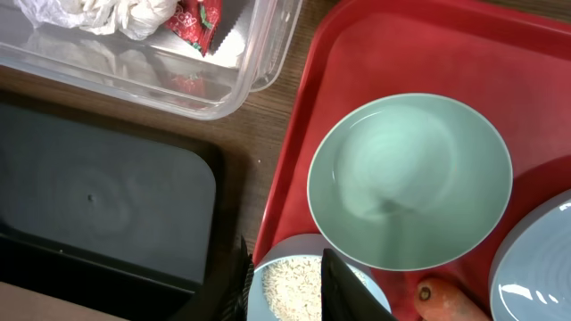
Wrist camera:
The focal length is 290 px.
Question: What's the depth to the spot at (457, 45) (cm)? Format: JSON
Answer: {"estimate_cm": 18.9}

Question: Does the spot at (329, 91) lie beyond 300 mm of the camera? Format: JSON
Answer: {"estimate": false}

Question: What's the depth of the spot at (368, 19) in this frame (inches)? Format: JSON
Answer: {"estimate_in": 7.6}

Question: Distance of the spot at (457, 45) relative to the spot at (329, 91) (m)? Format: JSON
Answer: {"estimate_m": 0.088}

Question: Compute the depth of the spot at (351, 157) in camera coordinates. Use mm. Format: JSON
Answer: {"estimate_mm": 223}

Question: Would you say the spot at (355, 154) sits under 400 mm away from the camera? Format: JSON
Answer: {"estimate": true}

